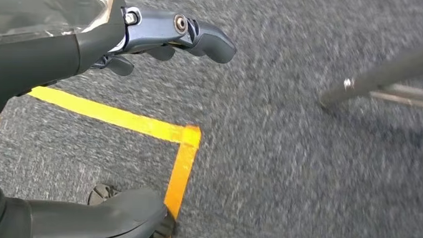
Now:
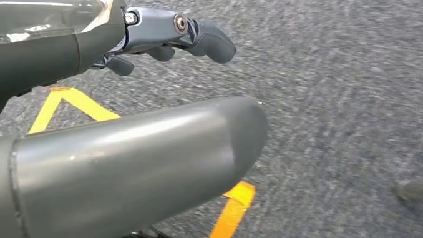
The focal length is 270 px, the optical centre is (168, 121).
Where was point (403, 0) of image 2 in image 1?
out of view
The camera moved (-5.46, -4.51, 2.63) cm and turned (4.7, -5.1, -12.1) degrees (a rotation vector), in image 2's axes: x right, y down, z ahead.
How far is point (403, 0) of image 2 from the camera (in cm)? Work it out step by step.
Match in image 1: out of view, so can't triangulate
Depth by eye ≈ 45.0 cm
